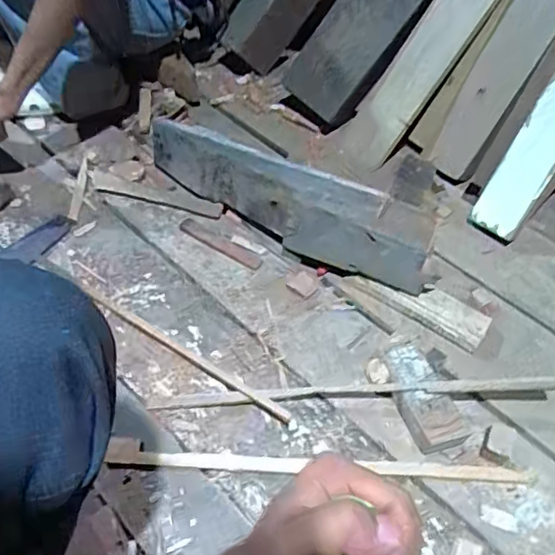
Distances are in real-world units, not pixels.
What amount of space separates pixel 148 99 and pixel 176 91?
0.06 metres

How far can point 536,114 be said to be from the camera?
2.811 ft

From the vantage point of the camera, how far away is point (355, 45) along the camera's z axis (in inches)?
39.59

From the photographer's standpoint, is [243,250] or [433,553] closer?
[433,553]

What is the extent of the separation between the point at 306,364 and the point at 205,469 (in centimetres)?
20.0

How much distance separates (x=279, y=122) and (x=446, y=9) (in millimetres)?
371

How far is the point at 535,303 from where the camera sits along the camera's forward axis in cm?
85.8

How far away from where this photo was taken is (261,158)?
0.88 meters

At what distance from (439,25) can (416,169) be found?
253 mm

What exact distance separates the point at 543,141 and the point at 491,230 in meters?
0.16

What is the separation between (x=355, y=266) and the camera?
0.84 meters

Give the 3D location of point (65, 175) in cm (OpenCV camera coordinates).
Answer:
(-37.7, -18.2, 97.1)

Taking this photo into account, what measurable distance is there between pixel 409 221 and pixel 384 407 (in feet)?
0.92

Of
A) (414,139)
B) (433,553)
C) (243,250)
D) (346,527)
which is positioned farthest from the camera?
(414,139)

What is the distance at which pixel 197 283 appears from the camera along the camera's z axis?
2.783ft

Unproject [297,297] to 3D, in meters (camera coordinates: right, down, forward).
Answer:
(0.031, 0.031, 0.838)

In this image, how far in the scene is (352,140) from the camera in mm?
1057

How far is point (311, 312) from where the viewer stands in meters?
0.82

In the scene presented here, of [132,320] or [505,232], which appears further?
[505,232]

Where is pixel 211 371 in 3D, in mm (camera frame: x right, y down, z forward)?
(-90, 129, 744)

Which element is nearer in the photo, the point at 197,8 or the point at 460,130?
the point at 460,130

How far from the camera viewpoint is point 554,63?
824mm

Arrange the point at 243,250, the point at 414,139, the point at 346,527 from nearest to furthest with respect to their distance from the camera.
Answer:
1. the point at 346,527
2. the point at 243,250
3. the point at 414,139
